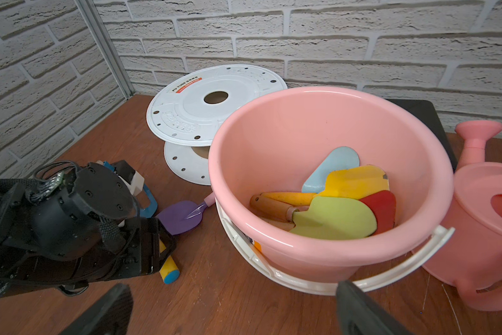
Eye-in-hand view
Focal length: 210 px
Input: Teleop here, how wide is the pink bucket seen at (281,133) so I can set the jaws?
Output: 20.2 centimetres
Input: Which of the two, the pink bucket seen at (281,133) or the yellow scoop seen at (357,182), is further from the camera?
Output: The pink bucket
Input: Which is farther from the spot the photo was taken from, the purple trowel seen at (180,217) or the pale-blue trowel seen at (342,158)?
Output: The purple trowel
